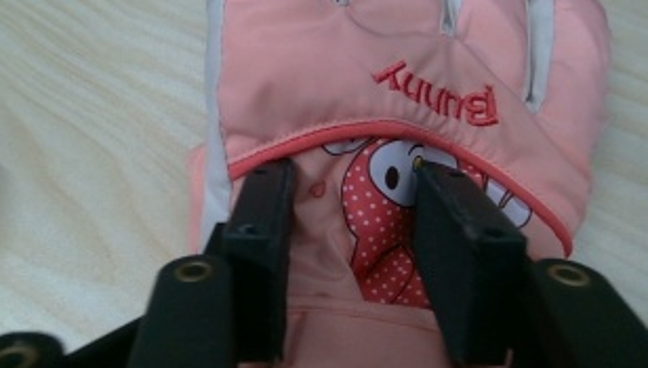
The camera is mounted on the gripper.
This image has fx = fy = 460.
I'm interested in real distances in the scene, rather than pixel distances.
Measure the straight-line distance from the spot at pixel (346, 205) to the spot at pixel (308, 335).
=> It comes to 0.028 meters.
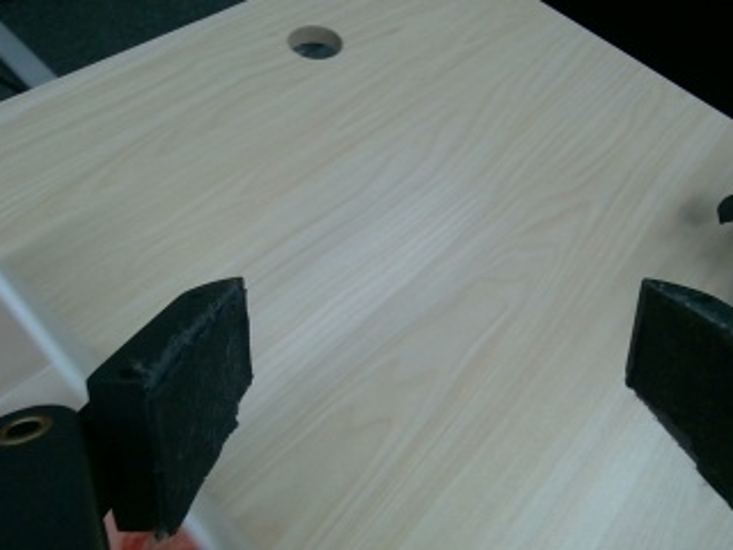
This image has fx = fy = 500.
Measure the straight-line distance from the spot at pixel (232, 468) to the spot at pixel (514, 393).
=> It comes to 0.168 meters.
